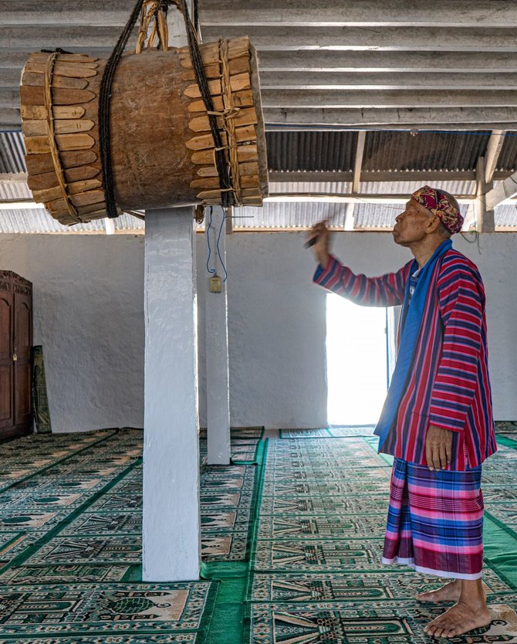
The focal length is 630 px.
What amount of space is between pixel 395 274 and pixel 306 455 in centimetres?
379

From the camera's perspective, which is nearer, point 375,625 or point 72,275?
point 375,625

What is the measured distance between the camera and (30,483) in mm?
4945

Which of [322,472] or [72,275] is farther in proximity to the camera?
[72,275]

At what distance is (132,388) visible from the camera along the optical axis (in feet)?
27.6

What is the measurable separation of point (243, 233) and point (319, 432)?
9.13 feet

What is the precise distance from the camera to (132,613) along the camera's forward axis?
232 cm

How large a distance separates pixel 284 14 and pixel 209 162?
3.05 metres

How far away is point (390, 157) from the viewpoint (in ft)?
28.3

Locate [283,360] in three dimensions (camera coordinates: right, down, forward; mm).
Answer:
(332, 506, 8406)

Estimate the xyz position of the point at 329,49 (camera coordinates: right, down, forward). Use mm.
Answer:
(574, -2193, 5105)

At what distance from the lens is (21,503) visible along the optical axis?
428 cm

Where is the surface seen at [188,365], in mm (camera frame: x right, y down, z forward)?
(-297, 185, 2697)

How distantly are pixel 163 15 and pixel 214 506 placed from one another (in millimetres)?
2870

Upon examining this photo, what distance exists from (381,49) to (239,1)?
1210mm

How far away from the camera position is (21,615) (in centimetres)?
233

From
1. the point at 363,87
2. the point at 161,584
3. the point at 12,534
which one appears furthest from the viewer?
the point at 363,87

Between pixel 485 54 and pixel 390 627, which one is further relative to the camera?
pixel 485 54

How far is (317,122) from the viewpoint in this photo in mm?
6324

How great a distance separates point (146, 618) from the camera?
7.46 ft

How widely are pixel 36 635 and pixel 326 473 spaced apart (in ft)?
10.8

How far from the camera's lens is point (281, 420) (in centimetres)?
839

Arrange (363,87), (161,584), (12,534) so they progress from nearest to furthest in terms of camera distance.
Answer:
(161,584) → (12,534) → (363,87)
